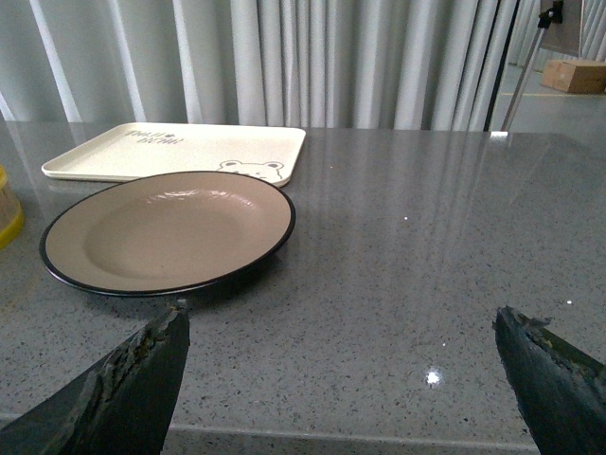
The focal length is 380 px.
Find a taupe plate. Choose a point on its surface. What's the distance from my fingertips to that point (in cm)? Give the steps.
Where the fingertips would meet: at (332, 317), depth ≈ 10.0 cm
Taupe plate: at (167, 232), depth ≈ 38.8 cm
Forward = object depth - fingertip depth = 38.8 - 10.0 = 28.8 cm
Right of the fingertips ≈ -14.8 cm
Down from the fingertips ≈ -2.2 cm
Straight-line distance = √(forward² + right² + down²) = √(28.8² + (-14.8)² + (-2.2)²) = 32.5 cm
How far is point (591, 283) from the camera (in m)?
0.345
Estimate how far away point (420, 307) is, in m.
0.319
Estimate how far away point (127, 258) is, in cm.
34.5
